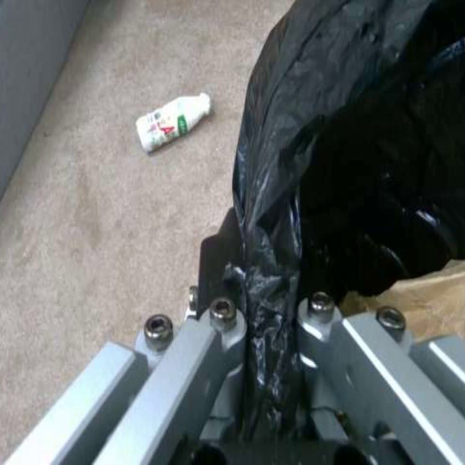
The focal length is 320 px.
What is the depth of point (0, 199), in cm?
62.4
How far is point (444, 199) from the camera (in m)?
0.237
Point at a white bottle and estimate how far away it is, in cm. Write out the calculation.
Location: (173, 120)
Edge pixels: (139, 137), (210, 101)
Apparent size = sqrt((210 - 139)^2 + (137 - 101)^2) = 80 px
Physical size ≈ 14.5 cm
Distance = focal length * physical size / apparent size = 320 * 14.5 / 80 = 58.0 cm
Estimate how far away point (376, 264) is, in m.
0.259
